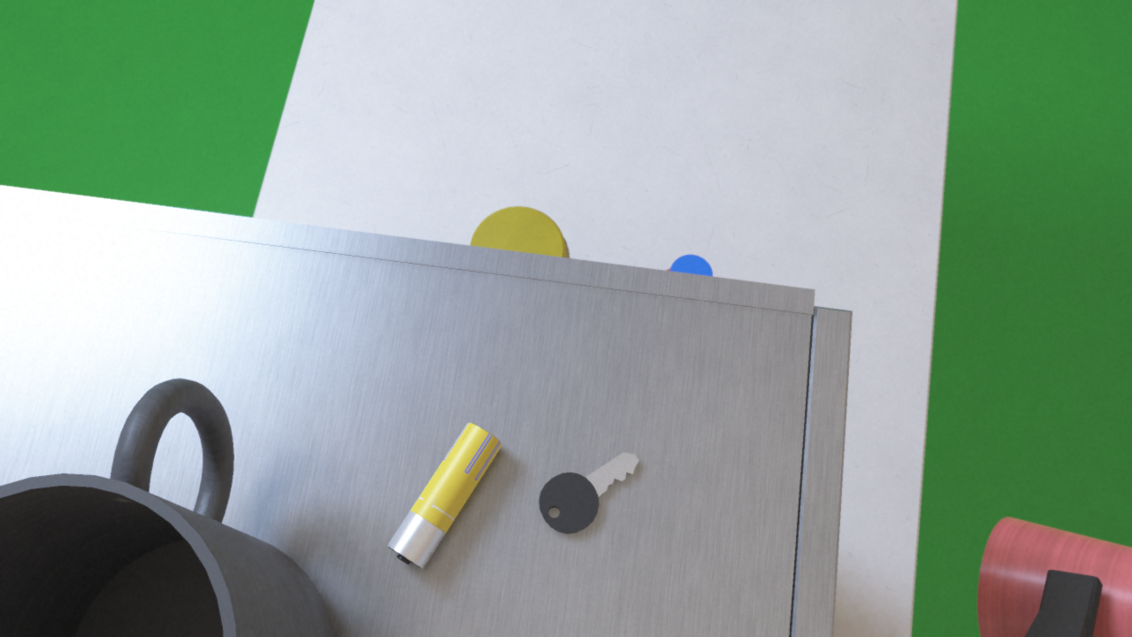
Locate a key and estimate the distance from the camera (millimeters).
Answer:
(581, 494), 375 millimeters

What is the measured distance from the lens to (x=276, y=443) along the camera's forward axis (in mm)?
384

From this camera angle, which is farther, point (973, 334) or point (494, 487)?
point (973, 334)

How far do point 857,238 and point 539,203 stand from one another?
0.861 feet

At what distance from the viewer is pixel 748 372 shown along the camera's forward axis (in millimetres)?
392

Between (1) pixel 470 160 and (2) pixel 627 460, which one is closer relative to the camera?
(2) pixel 627 460

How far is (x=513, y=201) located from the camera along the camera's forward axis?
90.0 cm

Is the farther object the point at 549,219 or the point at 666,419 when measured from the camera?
the point at 549,219

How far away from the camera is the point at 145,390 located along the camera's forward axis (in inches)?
15.35

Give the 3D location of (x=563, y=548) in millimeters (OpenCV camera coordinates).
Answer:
(-1, 79, 372)

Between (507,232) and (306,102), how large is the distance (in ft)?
0.867

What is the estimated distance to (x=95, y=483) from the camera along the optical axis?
0.266 metres

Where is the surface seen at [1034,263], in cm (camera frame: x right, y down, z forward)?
(79.0, -9.3, 183.0)

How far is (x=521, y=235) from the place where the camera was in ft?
2.558

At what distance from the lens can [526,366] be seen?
0.392m

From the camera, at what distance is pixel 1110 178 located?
6.161 ft

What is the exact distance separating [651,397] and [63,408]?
0.211m

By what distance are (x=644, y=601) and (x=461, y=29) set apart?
690 mm
